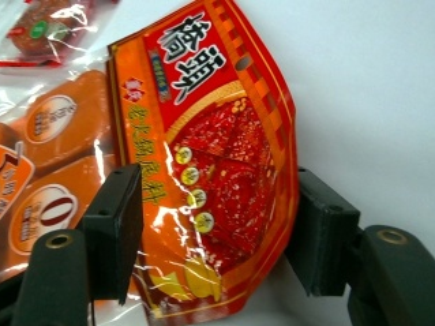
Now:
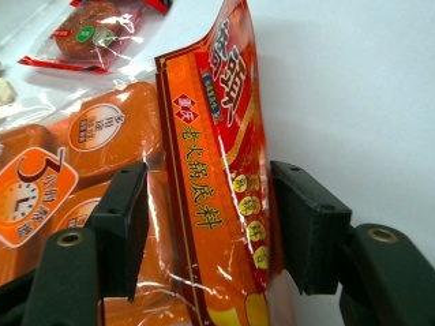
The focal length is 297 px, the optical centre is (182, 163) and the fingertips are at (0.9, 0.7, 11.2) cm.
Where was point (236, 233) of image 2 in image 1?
[178, 203]
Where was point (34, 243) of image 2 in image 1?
out of view
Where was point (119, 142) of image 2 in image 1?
[71, 130]
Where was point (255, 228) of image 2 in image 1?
[197, 196]
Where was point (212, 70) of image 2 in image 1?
[162, 51]
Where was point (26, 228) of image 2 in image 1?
out of view
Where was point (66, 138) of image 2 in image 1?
[23, 132]
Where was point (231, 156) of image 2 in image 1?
[175, 130]
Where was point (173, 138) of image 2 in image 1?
[121, 120]
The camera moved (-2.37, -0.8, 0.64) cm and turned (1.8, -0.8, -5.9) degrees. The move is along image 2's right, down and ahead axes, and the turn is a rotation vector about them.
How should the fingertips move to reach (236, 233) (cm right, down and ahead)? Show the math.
Match in image 1: (178, 203)
Lens distortion: small
Corrected for the turn = (178, 203) rotated by (-1.8, 0.8, 5.9) degrees = (178, 212)
Parallax in x = 178 - 236 = -58 px
Pixels from centre = 178 - 182 = -4 px
Depth = (focal length * move right - pixels from centre * move ahead) / parallax = (297 * (-2.37) - (-4) * 0.64) / (-58) = (-703.89 - (-2.56)) / (-58) = -701.33 / (-58) = 12.1 cm
Right of the camera = (x - centre x) * depth / focal length = (236 - 182) * 12.1 / 297 = 2.2 cm
Down from the camera = (y - centre y) * depth / focal length = (233 - 163) * 12.1 / 297 = 2.9 cm
From the fingertips = (right, down, depth) - fingertips = (2.2, 2.9, 12.1) - (0.9, 0.7, 11.2) = (1.3, 2.2, 0.9) cm
If I closed now, would that point be between the fingertips? no
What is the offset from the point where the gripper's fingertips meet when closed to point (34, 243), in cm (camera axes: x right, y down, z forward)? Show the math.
Match in image 1: out of view, so can't triangulate
Depth ≈ 14.2 cm
Right of the camera = (x - centre x) * depth / focal length = (34 - 182) * 14.2 / 297 = -7.1 cm
Down from the camera = (y - centre y) * depth / focal length = (243 - 163) * 14.2 / 297 = 3.8 cm
From the fingertips = (right, down, depth) - fingertips = (-7.1, 3.8, 14.2) - (0.9, 0.7, 11.2) = (-8.0, 3.1, 3.0) cm
If I closed now, would that point be between the fingertips? no
